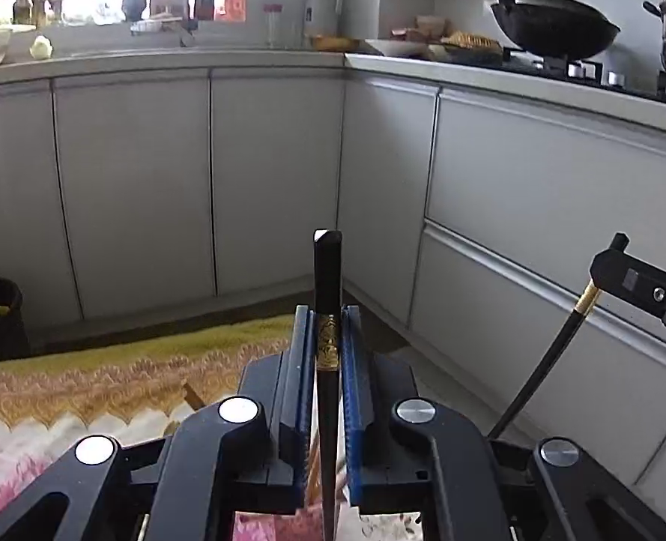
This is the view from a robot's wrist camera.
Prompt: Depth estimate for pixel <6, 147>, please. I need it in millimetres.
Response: 856 millimetres.

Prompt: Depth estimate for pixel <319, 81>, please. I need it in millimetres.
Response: 1214 millimetres.

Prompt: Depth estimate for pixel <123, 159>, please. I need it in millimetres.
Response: 1030 millimetres.

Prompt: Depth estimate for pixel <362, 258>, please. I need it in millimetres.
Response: 1386 millimetres.

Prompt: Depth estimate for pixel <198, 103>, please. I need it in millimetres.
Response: 1071 millimetres.

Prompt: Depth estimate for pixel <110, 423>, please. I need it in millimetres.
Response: 575 millimetres.

